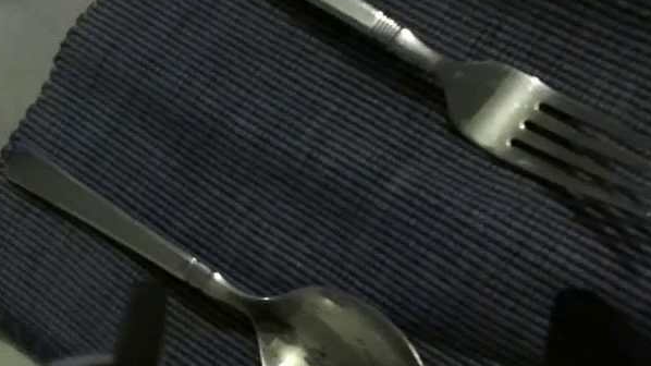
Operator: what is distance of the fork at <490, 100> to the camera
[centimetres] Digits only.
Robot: 25.4
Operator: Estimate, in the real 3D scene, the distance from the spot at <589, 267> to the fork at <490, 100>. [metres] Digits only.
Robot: 0.058
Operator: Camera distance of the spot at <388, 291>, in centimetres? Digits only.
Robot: 25.0
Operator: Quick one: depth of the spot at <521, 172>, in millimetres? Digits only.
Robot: 249
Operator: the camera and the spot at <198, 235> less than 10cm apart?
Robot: Nope.
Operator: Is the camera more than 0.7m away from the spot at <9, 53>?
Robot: Nope.
